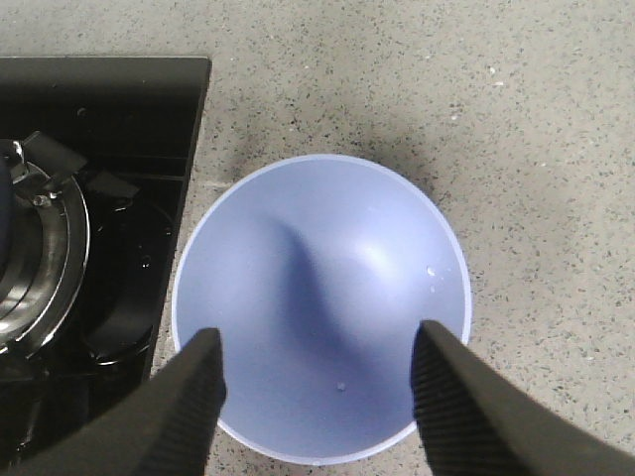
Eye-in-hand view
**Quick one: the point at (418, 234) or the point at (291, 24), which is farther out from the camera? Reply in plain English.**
Looks like the point at (291, 24).

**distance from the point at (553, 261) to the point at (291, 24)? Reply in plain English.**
Approximately 24.8 centimeters.

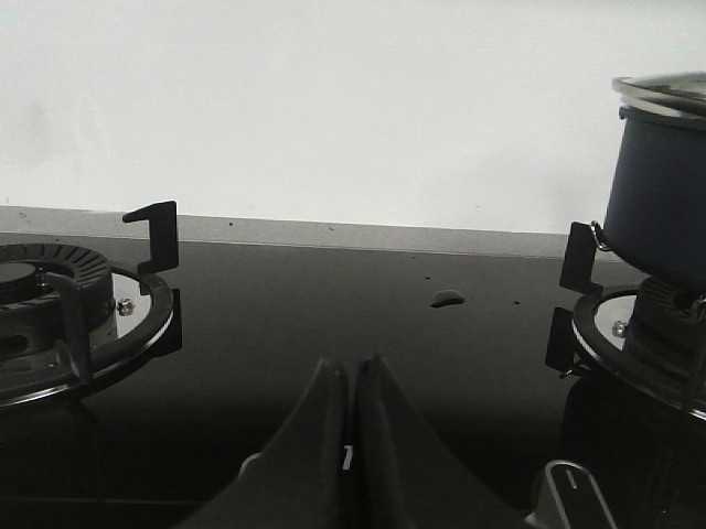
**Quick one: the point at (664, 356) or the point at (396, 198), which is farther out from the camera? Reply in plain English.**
Looks like the point at (396, 198).

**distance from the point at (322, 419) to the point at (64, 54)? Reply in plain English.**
Approximately 53.9 centimeters.

